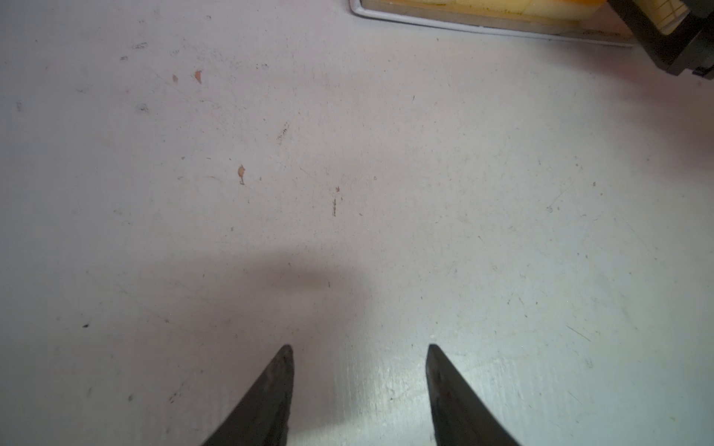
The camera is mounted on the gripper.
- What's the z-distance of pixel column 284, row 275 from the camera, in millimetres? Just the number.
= 139
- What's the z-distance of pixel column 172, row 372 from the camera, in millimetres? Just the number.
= 119
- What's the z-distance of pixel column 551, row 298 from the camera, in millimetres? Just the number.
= 174
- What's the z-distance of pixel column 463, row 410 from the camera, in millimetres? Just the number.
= 64
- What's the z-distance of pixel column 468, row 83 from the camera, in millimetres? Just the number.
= 197
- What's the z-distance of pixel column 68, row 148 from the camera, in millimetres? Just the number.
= 128
